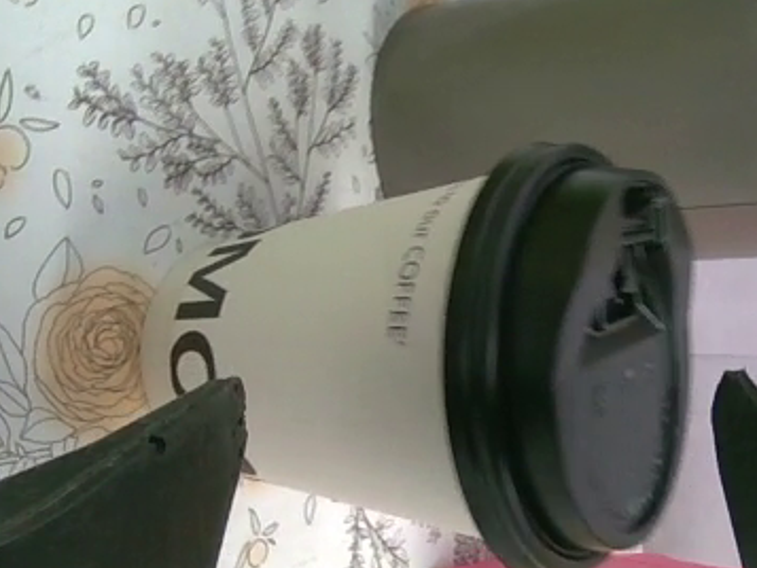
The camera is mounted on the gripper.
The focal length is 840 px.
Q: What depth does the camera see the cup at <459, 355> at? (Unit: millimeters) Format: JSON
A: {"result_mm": 141}
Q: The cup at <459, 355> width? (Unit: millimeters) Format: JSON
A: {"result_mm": 72}
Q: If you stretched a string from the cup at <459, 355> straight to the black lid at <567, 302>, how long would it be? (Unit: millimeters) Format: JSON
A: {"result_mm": 20}
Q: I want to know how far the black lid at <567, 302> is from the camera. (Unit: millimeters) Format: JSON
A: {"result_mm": 140}
